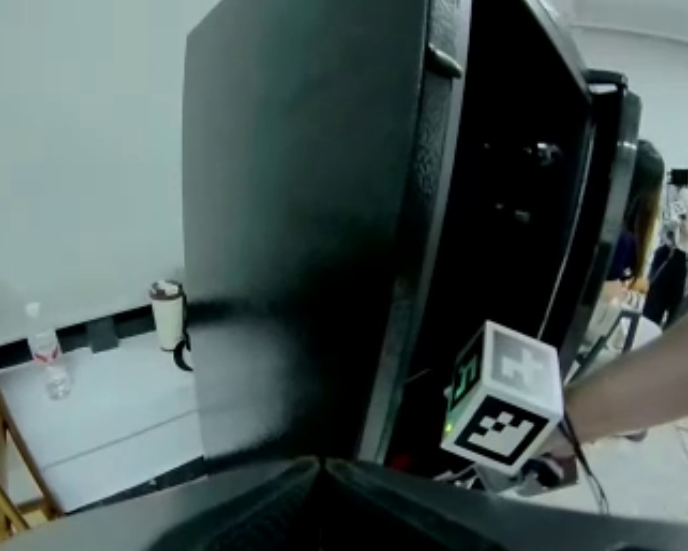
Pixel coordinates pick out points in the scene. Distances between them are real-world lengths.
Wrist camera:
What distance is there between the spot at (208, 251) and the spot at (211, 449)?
About 0.363 m.

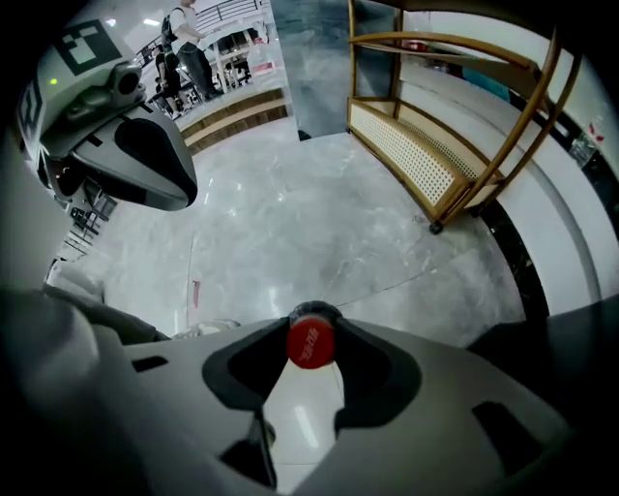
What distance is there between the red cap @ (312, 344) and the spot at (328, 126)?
About 0.917 m.

